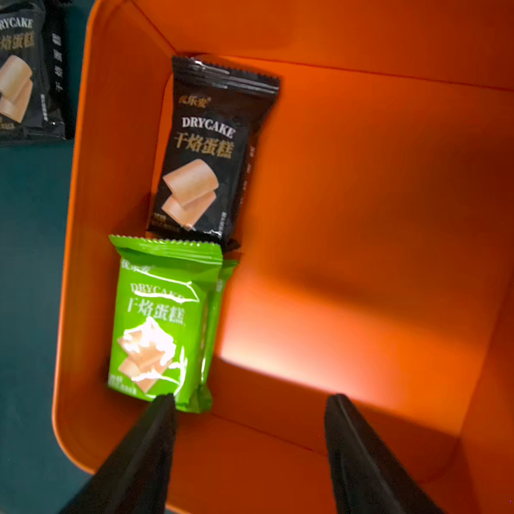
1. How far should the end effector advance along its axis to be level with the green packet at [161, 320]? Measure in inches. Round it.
Approximately 2 in.
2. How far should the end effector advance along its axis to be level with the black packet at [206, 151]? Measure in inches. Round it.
Approximately 3 in.
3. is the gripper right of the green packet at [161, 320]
Yes.
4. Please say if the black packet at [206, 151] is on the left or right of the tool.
Left.
